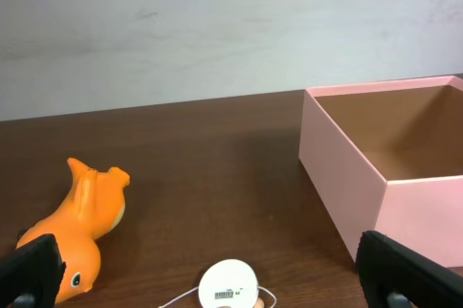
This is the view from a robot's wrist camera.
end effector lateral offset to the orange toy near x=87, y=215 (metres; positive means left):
0.112
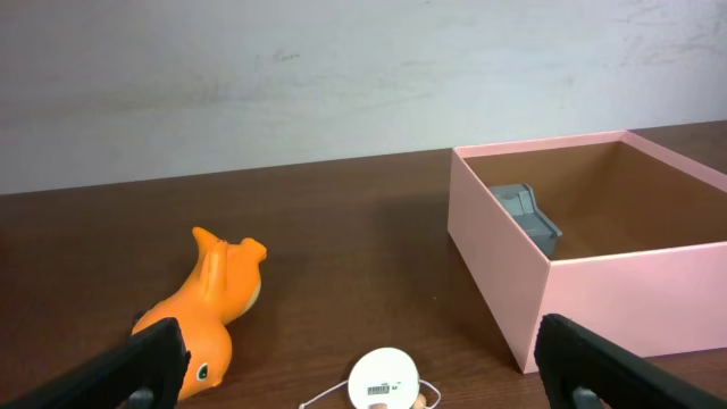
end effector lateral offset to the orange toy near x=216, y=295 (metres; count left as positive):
0.112
